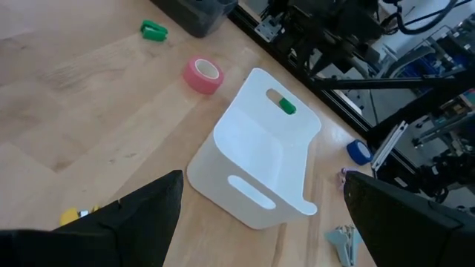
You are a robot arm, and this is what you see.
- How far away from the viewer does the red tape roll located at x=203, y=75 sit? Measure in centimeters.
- Estimated at 36.6 cm.
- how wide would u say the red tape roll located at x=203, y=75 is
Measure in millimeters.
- Somewhere near 58 mm.
